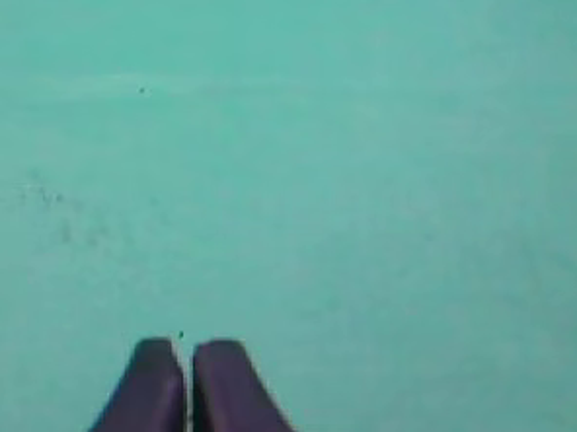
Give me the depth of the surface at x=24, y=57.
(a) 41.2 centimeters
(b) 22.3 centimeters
a

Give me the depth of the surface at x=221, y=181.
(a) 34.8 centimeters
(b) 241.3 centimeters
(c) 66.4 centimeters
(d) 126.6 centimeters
a

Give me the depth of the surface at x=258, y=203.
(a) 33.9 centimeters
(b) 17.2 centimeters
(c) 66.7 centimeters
a

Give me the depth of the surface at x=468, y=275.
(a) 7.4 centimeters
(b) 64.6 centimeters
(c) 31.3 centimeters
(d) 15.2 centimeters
c

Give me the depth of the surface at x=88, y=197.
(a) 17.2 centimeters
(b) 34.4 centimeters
b

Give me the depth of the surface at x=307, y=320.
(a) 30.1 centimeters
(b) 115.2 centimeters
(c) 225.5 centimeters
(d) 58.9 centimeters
a

